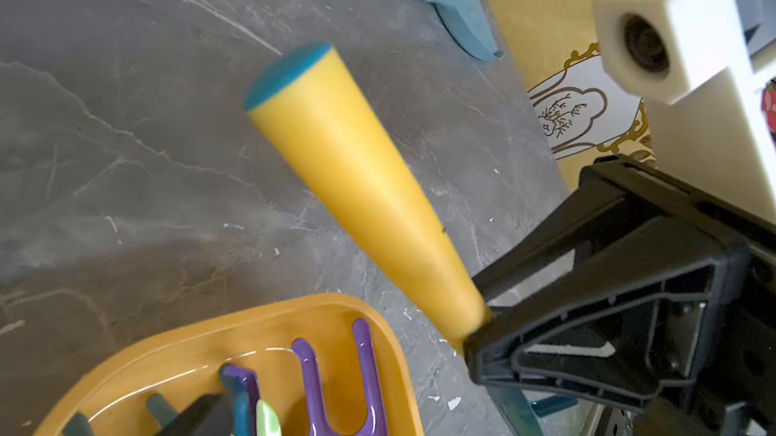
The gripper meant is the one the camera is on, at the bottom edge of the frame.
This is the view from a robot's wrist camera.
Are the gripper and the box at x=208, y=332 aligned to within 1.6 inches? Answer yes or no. No.
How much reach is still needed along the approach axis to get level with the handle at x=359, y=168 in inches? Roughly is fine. About 1 inch.
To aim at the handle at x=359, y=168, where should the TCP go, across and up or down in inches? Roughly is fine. Left by 1 inch and up by 2 inches.
